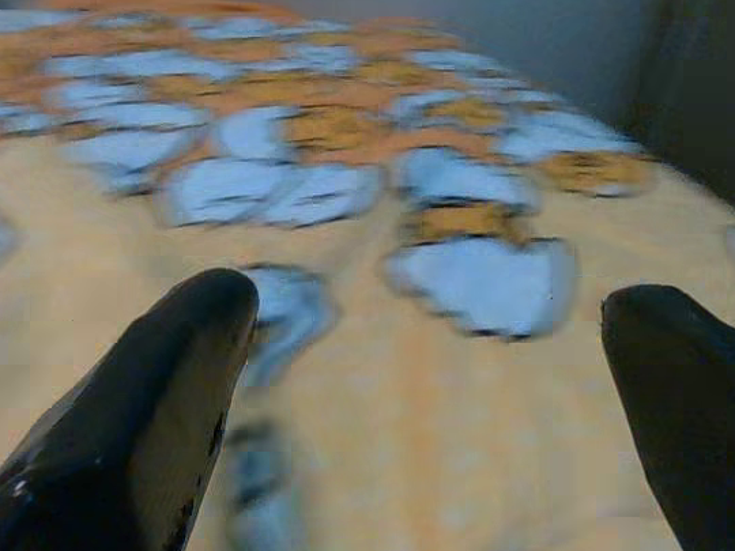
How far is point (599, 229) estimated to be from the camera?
1.404ft

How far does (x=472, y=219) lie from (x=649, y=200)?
178 millimetres

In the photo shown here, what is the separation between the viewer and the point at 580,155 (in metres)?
0.557

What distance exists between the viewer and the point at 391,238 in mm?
391

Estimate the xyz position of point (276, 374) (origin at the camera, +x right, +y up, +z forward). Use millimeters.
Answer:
(-45, -50, 283)

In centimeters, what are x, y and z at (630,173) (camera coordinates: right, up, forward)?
(25.7, 10.0, 52.8)

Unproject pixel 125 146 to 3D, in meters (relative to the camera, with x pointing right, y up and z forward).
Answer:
(-0.227, 0.122, 0.521)

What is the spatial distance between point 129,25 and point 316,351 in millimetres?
906

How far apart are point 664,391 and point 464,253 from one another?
303mm

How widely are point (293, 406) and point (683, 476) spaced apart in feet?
0.693

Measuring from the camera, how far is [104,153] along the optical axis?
19.93 inches

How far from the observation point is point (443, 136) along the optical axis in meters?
0.570

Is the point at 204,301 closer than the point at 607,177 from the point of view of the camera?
Yes

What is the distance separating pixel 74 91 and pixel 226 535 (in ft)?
2.105

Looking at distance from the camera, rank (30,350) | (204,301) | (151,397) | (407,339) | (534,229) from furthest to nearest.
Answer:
(534,229), (407,339), (30,350), (204,301), (151,397)

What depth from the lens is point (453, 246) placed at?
15.38 inches

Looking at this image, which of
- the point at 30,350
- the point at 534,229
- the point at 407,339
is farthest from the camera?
the point at 534,229

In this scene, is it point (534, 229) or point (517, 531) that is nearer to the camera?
point (517, 531)

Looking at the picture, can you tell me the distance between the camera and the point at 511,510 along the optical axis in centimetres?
23.7

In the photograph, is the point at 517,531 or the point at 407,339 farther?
the point at 407,339

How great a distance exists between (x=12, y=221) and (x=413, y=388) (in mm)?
225

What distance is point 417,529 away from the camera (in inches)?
8.93

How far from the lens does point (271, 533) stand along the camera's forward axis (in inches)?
7.58
